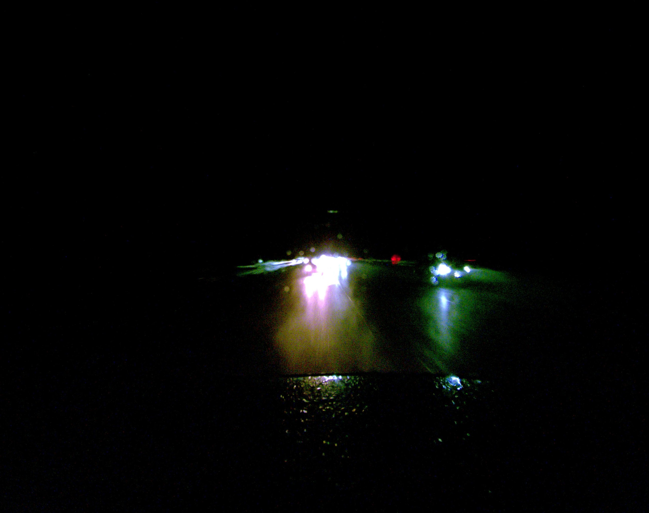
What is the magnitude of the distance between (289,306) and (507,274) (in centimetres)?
1694

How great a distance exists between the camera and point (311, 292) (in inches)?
440

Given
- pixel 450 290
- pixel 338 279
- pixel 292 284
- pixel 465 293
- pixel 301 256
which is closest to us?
pixel 465 293

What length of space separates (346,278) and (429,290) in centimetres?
757

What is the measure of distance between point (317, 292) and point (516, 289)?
29.3ft

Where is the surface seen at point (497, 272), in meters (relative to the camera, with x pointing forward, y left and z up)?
(17.72, -13.35, -1.08)

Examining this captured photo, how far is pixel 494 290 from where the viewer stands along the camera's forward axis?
32.5 ft

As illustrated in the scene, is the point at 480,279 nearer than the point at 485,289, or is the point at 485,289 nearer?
the point at 485,289

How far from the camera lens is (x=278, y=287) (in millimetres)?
13501

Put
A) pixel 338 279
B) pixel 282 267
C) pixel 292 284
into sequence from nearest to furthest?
pixel 292 284
pixel 338 279
pixel 282 267

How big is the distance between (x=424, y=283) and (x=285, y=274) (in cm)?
1458

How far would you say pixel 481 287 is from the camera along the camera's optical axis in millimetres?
11002

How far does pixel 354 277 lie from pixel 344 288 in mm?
6219

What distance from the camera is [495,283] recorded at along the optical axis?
1235 cm

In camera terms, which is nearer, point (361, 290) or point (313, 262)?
point (361, 290)

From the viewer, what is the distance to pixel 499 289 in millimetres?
10187

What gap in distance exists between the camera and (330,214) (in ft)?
92.1

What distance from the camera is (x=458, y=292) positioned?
9.77 meters

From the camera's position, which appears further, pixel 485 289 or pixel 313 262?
pixel 313 262

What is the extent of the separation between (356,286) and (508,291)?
680cm

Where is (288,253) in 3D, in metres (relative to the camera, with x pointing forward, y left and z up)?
(64.49, 10.64, 1.46)

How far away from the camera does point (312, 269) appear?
21.5 m

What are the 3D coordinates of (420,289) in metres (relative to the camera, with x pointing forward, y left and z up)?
(11.04, -4.58, -1.47)
